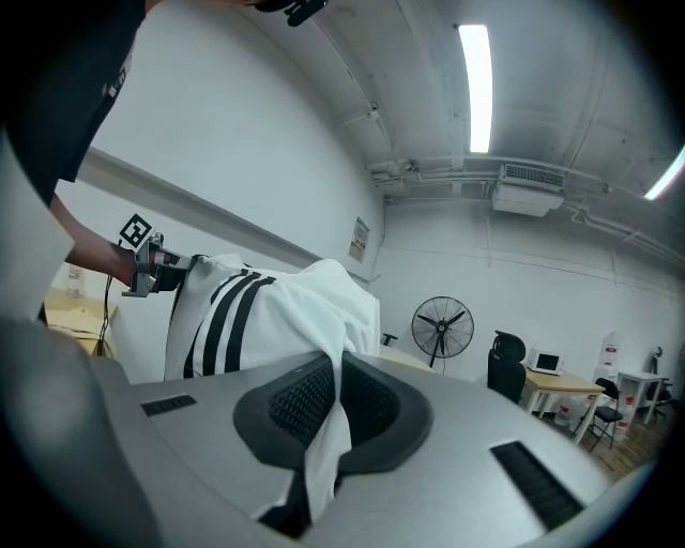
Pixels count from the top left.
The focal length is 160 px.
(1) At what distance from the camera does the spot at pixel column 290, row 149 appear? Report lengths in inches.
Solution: 45.4 in
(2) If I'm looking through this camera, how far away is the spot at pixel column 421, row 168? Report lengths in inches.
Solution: 82.2 in
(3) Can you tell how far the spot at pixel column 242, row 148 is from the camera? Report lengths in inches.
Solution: 33.4 in
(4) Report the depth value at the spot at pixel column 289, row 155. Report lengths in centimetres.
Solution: 116.3 cm
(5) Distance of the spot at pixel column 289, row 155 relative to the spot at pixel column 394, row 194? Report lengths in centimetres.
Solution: 208.7 cm
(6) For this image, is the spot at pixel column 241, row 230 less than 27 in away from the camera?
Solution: No
